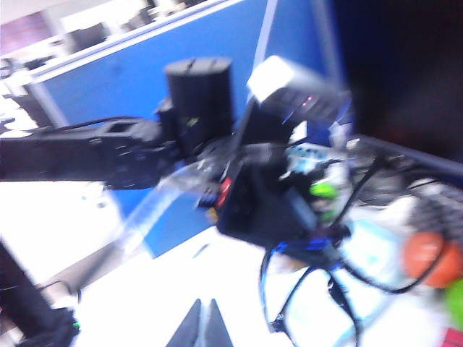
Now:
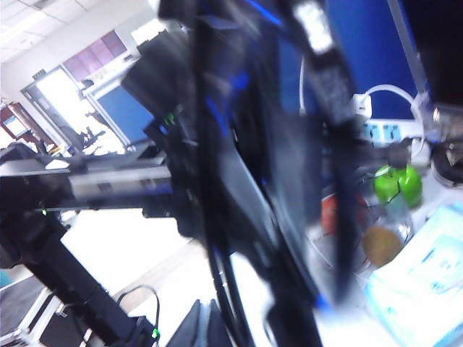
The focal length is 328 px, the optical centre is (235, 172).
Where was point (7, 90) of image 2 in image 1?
out of view
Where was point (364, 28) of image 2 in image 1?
[307, 61]
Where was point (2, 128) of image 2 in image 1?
out of view
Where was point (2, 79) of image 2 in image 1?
out of view
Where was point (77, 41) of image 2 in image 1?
[1, 15]
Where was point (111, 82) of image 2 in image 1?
[60, 67]
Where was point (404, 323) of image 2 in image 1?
[320, 318]
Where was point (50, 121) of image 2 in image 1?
out of view
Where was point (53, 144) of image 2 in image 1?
out of view
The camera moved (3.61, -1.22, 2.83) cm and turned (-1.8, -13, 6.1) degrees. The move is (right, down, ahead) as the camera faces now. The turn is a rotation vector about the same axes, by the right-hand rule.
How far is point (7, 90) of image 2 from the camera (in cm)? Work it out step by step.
Match in image 1: out of view, so can't triangulate
Estimated depth ≈ 461.1 cm
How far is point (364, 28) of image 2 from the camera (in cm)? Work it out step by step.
Match in image 1: (307, 61)
Lens distortion: small
Corrected for the turn = (307, 61) rotated by (1.8, 13, -6.1) degrees = (377, 28)
Disparity in x = 377 - 364 = 13 px
Pixels from centre = 377 - 235 = 142 px
Depth = (focal length * move right - pixels from centre * move ahead) / disparity = (328 * 3.61 - 142 * 2.83) / 13 = (1184.08 - 401.86) / 13 = 782.22 / 13 = 60.2 cm
